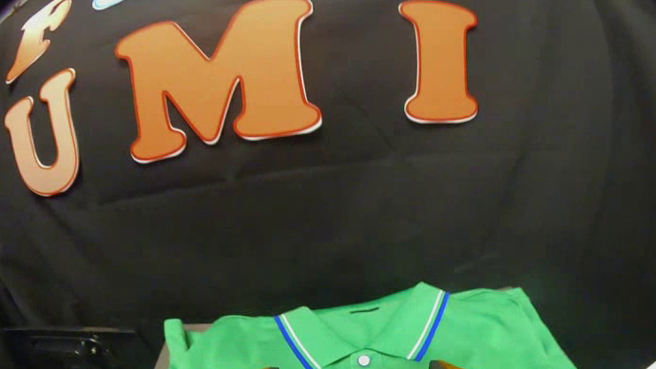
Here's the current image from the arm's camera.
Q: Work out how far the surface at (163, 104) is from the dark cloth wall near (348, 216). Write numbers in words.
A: Forty-seven centimetres
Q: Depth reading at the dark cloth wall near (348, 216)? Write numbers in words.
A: Sixty-four centimetres
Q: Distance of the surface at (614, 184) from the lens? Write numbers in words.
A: Fifty-nine centimetres
